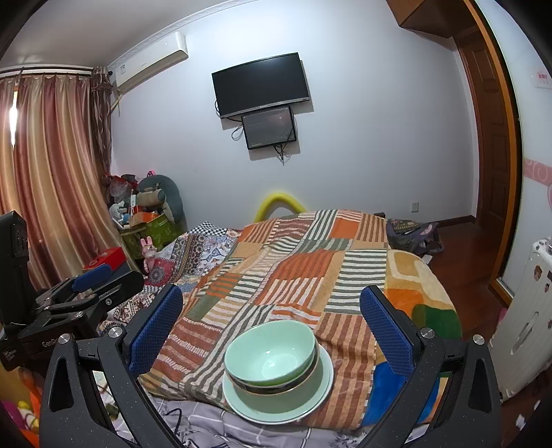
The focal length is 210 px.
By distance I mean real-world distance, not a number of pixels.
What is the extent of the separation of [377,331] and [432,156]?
209.4 cm

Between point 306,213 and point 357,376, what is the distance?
85.5 centimetres

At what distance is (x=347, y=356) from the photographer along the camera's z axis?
0.32 meters

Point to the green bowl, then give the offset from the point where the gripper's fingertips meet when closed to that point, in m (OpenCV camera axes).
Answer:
[271,357], offset (0.001, 0.186, 0.194)

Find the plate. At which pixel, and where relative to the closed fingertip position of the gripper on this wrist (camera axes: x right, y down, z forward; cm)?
[311,396], offset (6.3, 22.6, 12.3)

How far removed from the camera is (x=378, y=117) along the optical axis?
1423 millimetres

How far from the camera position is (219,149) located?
67.60 inches

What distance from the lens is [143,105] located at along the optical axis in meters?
1.61

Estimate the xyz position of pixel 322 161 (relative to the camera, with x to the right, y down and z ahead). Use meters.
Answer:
(0.428, -0.553, 1.642)

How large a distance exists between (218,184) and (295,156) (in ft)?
2.35

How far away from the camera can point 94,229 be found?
1382 millimetres

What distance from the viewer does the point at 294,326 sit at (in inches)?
13.31

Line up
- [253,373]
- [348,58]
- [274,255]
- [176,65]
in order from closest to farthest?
[253,373] < [274,255] < [348,58] < [176,65]

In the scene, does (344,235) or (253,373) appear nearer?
(253,373)

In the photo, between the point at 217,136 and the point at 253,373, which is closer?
the point at 253,373

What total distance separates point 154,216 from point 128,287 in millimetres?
1790

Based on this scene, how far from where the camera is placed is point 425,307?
34.7cm

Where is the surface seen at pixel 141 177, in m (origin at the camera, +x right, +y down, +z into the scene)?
(-1.344, -0.541, 1.899)

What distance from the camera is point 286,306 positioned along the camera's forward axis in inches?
18.20
